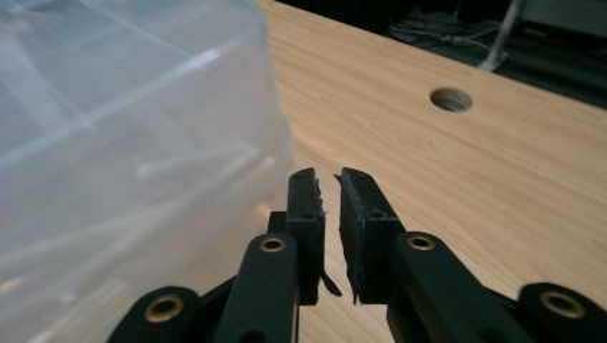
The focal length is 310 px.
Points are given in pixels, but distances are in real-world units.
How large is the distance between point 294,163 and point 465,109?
0.22 meters

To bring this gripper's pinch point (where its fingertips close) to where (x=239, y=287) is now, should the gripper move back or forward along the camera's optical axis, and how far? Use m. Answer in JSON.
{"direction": "back", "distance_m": 0.054}

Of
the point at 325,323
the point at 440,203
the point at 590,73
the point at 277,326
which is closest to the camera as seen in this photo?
the point at 277,326

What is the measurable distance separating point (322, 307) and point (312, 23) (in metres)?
0.47

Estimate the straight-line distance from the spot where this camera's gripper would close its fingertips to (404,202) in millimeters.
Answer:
191

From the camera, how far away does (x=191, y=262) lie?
25.4 cm

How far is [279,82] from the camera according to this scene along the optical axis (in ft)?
1.37

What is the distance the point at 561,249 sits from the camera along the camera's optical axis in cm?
24.6

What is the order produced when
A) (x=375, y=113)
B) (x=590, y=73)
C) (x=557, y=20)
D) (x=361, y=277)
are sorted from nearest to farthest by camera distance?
(x=361, y=277), (x=375, y=113), (x=557, y=20), (x=590, y=73)

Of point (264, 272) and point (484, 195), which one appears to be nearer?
point (264, 272)

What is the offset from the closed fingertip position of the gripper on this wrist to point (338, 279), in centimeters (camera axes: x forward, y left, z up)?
(12.7, -1.9, -7.4)

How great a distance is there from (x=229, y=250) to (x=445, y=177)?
0.21 meters

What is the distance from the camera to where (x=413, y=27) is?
178.5cm

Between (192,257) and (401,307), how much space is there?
0.22 m

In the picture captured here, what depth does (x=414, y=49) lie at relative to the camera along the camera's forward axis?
455 millimetres

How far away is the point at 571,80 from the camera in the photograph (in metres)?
1.41

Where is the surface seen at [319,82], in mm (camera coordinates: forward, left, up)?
(412, -23, 120)

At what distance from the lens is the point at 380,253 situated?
79 millimetres

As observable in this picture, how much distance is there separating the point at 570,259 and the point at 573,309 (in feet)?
0.82

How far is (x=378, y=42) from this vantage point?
47.5cm

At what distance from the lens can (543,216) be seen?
26.6 centimetres

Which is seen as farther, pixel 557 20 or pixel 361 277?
pixel 557 20

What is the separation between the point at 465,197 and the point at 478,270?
70 mm

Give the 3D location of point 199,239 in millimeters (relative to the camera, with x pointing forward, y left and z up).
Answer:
(266, 88, -58)

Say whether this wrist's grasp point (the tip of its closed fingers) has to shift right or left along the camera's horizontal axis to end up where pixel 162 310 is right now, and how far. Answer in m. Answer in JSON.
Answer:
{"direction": "left", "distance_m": 0.035}

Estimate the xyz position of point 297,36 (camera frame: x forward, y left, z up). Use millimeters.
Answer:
(500, 8, 220)
